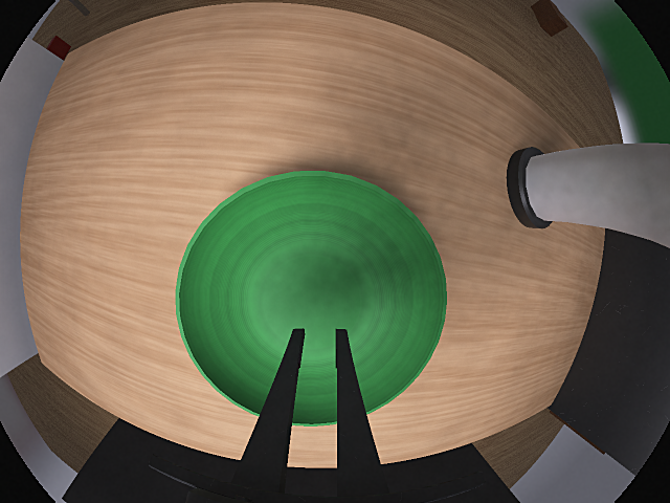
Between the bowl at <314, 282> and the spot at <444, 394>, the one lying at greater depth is the spot at <444, 394>.
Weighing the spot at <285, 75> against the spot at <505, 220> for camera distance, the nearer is the spot at <285, 75>.
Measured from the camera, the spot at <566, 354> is 25.5 centimeters away.
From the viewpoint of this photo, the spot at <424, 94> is 16.5 centimeters away.
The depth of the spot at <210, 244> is 13.0 centimeters.
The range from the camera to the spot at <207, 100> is 14.2 centimeters.
